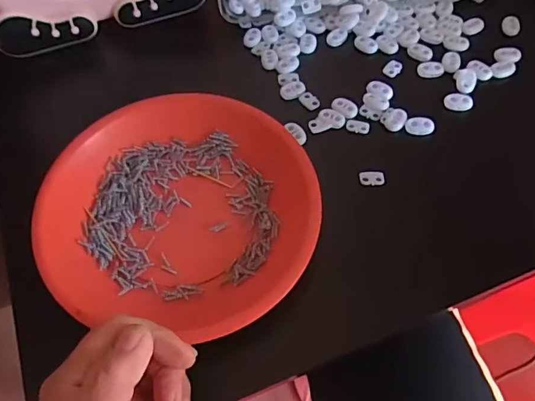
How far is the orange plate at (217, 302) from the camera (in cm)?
34.1
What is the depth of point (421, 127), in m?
0.380
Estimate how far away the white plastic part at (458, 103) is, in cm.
39.5
